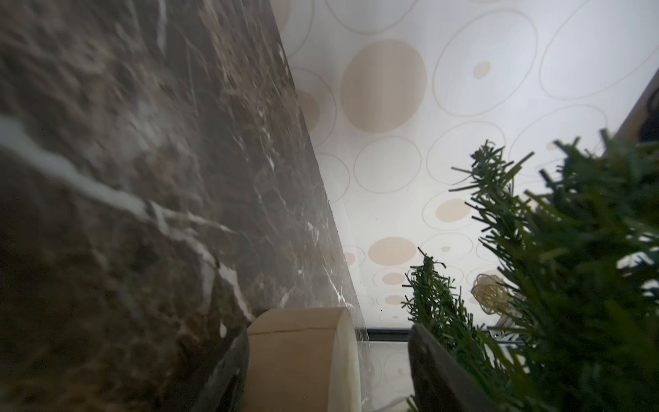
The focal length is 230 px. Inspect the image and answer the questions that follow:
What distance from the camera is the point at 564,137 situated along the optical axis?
1.007 ft

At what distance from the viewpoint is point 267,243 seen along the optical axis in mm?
151

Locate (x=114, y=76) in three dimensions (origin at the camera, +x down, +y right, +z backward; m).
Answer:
(-0.036, -0.063, -0.068)

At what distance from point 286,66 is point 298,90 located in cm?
6.9

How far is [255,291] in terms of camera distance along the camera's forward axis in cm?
13.2

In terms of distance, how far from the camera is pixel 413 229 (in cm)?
46.1

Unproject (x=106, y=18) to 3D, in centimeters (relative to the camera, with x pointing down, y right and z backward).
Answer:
(-5.2, -6.5, -6.8)

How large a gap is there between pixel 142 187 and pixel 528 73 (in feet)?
1.21

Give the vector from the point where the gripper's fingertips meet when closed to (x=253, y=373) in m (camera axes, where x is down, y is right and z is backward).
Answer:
(0.017, -0.032, -0.004)

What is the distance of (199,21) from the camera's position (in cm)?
10.6

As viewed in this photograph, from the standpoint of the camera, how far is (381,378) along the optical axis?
74.0 cm

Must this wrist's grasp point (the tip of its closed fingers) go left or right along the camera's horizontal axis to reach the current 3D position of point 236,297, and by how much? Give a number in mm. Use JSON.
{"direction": "left", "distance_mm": 45}

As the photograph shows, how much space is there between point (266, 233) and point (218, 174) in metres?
0.05

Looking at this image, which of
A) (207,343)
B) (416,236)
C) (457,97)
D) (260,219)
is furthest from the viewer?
(416,236)

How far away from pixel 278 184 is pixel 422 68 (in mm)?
219

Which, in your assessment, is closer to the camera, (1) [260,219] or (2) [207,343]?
(2) [207,343]

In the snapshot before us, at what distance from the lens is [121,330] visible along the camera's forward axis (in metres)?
0.06

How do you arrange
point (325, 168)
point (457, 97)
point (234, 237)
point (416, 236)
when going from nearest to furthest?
point (234, 237)
point (457, 97)
point (325, 168)
point (416, 236)

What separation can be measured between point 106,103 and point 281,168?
0.12 meters

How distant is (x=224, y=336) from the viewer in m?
0.10

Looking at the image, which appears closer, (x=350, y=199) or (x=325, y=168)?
(x=325, y=168)

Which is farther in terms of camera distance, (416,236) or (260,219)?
(416,236)

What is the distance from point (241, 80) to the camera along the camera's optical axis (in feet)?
0.45

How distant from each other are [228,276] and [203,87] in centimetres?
8.3

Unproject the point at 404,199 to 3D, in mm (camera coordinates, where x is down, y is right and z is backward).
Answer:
(-10, 138, -410)

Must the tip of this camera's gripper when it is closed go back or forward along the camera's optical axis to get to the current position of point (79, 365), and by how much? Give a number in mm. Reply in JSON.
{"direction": "back", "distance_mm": 40}

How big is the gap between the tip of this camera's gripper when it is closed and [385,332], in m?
0.82
